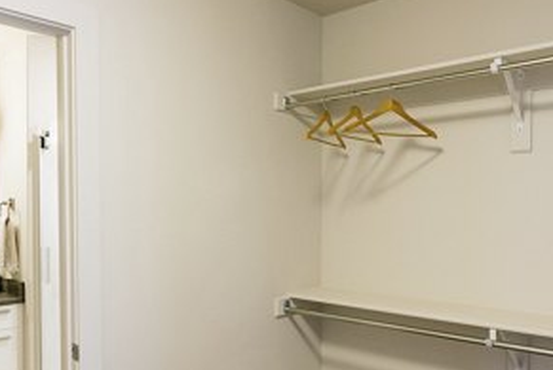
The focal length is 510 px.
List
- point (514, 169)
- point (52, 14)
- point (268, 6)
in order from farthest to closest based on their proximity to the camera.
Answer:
point (268, 6) > point (514, 169) > point (52, 14)

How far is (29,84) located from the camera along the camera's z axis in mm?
3231

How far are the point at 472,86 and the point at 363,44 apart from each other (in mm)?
638

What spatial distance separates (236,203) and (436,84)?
1024 mm

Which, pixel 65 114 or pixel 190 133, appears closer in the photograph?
pixel 65 114

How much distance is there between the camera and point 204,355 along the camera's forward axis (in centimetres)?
209

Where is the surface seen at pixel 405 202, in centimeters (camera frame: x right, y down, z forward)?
(60, 8, 233)

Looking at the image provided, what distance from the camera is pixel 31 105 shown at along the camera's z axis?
3207 millimetres

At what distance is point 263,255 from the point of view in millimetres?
2361

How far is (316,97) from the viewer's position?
242cm

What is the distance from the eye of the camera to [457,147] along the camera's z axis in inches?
85.2

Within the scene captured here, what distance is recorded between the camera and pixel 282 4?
8.21 feet

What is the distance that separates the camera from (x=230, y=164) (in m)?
2.25

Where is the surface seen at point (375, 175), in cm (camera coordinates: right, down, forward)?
(48, -4, 244)

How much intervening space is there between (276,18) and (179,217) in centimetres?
109

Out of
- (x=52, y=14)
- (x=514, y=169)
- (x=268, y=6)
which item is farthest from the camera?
(x=268, y=6)

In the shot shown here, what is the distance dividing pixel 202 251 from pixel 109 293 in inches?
16.8

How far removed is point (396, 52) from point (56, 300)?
7.95 feet

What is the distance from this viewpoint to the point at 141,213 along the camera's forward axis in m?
1.92

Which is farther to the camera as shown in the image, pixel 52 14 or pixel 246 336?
pixel 246 336

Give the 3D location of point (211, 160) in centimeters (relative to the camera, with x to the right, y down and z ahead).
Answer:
(-27, -10, 217)

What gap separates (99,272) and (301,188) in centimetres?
111
